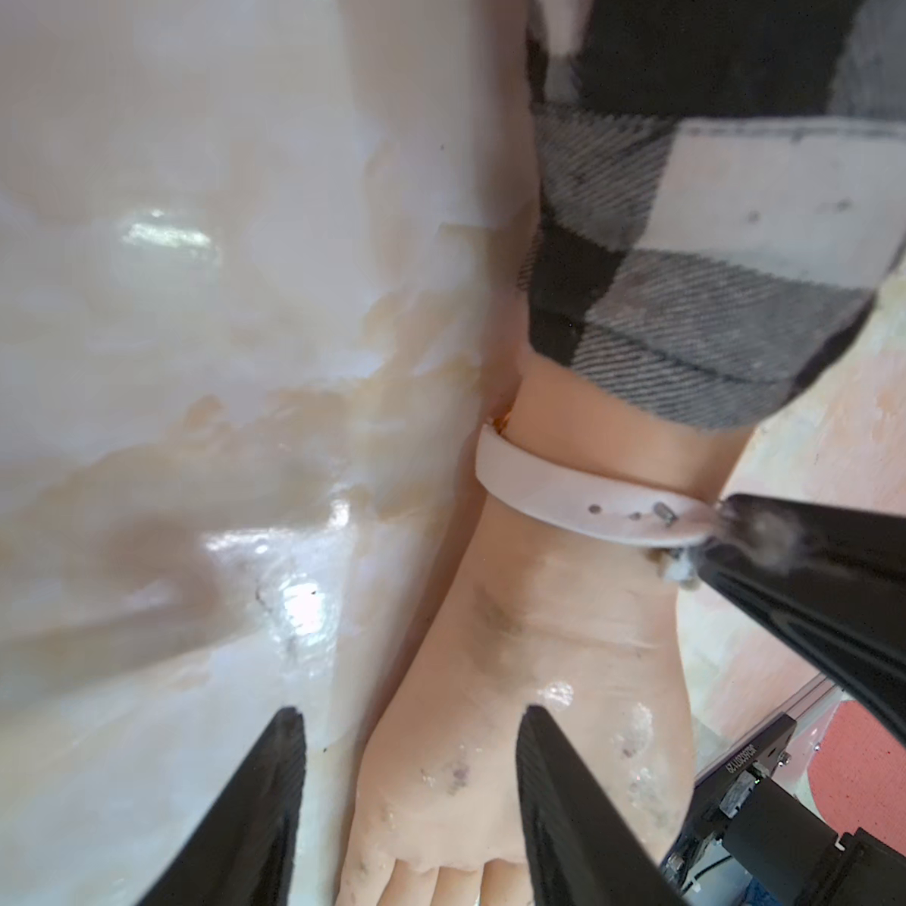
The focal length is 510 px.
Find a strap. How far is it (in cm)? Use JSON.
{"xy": [624, 512], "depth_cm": 10.2}
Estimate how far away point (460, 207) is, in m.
0.101
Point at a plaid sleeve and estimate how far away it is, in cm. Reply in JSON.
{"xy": [750, 126], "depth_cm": 6.4}
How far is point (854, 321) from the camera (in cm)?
8.1
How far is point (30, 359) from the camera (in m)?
0.072
